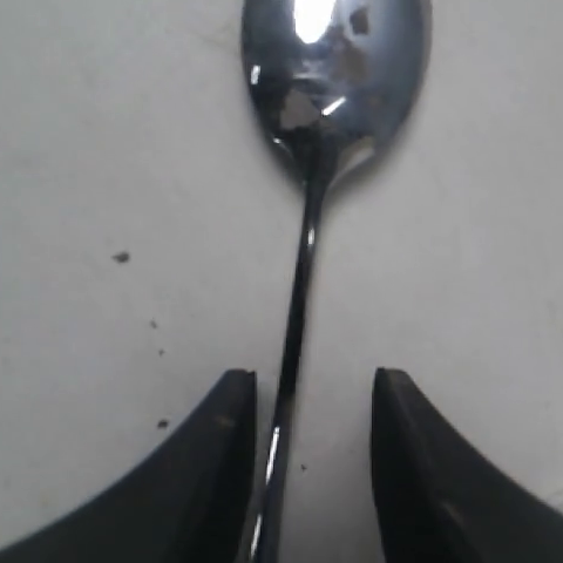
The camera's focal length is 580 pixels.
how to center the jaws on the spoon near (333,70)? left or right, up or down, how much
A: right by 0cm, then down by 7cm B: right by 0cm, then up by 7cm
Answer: B
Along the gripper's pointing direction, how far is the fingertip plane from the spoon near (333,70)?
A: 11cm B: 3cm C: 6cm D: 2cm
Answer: D
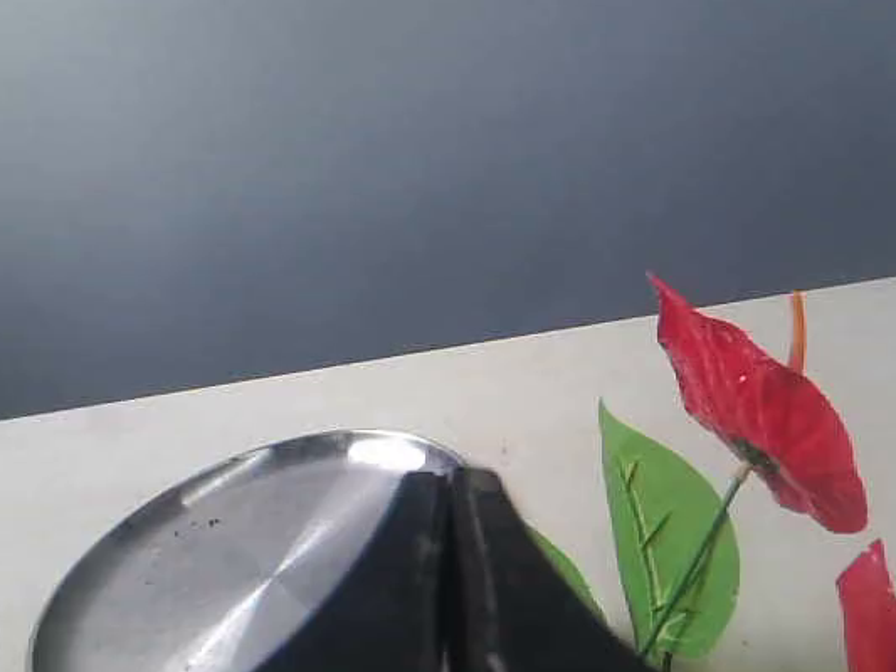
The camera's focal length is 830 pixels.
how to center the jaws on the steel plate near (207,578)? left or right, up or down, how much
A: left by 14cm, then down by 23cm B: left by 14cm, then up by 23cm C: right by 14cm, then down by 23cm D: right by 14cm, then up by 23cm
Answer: A
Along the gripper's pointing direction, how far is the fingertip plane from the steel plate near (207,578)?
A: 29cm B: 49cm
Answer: A
